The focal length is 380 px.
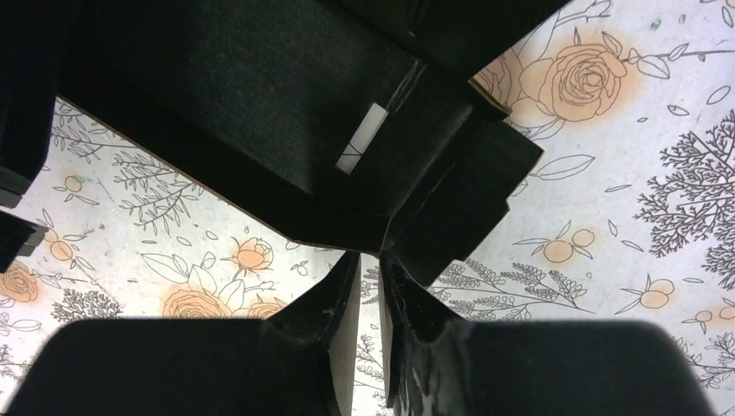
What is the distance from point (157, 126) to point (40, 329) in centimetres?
16.1

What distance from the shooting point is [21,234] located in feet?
0.352

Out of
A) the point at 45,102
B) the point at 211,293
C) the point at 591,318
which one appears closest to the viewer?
the point at 45,102

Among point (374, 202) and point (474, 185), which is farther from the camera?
point (374, 202)

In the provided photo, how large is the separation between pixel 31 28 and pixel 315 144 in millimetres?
94

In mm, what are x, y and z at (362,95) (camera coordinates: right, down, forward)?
(-3, -44, 141)

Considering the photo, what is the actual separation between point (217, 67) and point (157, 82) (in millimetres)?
28

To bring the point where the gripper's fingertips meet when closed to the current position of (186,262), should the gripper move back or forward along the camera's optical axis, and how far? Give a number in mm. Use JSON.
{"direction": "forward", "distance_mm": 34}

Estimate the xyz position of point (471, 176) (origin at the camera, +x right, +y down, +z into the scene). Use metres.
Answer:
(0.036, -0.013, 0.133)

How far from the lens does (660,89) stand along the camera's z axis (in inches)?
5.04

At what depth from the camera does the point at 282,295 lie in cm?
18.3

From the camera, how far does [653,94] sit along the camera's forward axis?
0.423 feet

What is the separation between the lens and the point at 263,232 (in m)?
0.171

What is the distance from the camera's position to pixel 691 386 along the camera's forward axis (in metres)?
0.030

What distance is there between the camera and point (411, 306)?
0.289ft

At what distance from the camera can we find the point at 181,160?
14.8cm

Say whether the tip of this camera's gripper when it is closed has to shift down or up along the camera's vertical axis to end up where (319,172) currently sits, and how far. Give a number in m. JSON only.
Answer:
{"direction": "up", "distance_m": 0.035}

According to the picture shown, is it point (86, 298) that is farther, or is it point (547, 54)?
point (86, 298)

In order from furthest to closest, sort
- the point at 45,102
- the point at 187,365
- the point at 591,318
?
the point at 591,318 → the point at 45,102 → the point at 187,365

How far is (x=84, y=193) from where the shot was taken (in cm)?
17.5

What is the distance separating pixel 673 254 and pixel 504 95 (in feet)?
0.314

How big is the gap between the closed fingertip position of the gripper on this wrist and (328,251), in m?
0.028

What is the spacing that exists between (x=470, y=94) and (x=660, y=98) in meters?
0.066

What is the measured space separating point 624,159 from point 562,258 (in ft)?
0.149

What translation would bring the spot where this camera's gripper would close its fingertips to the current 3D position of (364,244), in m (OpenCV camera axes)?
(-0.002, -0.005, 0.006)

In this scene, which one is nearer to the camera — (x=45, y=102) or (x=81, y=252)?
(x=45, y=102)

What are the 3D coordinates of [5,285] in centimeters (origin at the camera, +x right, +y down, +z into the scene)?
(-20.2, 4.1, 20.6)
